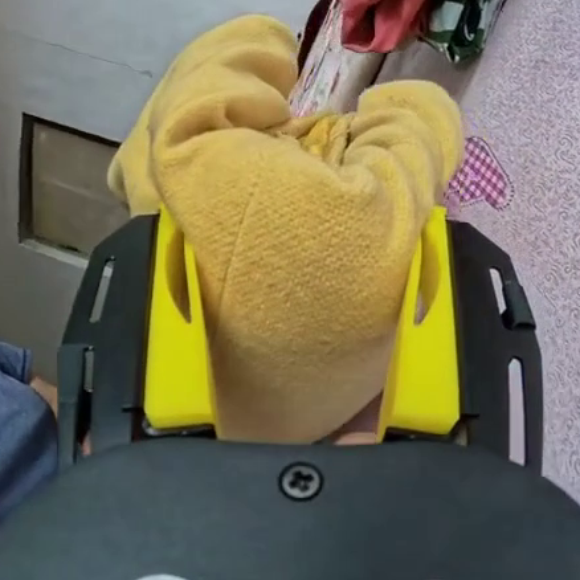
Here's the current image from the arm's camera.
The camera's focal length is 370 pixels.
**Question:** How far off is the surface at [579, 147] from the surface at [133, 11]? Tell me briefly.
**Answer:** 2.47 m

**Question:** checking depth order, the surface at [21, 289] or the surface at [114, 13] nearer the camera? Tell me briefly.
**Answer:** Closer: the surface at [114, 13]

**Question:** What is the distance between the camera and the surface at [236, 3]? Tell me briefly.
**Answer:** 1.68 m.

